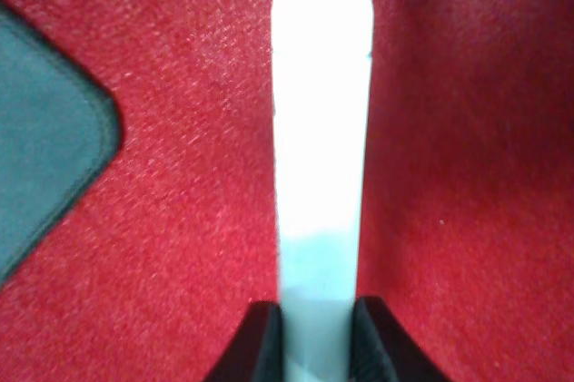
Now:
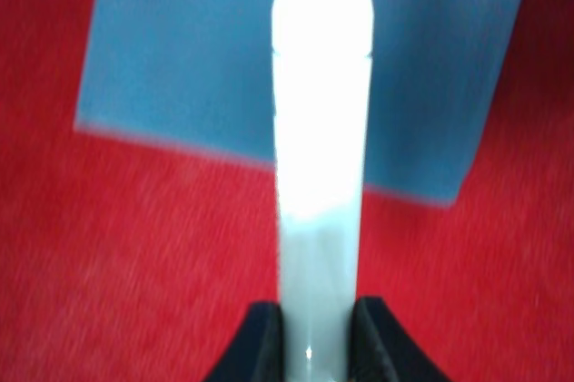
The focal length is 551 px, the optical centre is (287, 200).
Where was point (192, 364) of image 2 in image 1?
out of view
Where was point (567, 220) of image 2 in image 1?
out of view
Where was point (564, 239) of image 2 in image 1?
out of view
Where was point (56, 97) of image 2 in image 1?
out of view
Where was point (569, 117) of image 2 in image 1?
out of view
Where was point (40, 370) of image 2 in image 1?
out of view
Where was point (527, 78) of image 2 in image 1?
out of view
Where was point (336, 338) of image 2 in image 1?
moved
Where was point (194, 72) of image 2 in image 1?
out of view
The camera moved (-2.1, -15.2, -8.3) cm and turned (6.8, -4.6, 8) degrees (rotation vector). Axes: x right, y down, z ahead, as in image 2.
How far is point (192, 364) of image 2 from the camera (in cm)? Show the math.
In image 1: out of view, so can't triangulate
Depth ≈ 26.2 cm
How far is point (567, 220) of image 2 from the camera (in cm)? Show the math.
In image 1: out of view, so can't triangulate
Depth ≈ 24.8 cm
